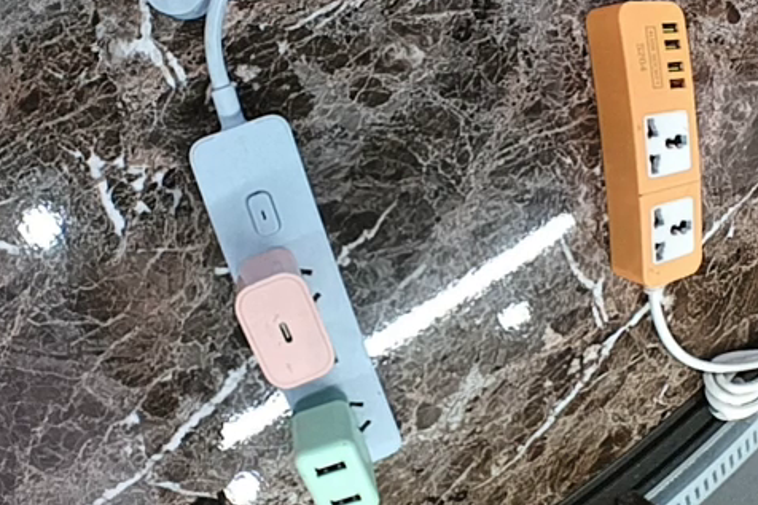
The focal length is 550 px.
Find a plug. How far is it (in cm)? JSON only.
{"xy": [274, 305], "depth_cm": 18.6}
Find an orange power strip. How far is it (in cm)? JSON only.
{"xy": [639, 45], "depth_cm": 25.5}
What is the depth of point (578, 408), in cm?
32.8
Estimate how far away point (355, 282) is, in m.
0.267
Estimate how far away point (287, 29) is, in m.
0.234
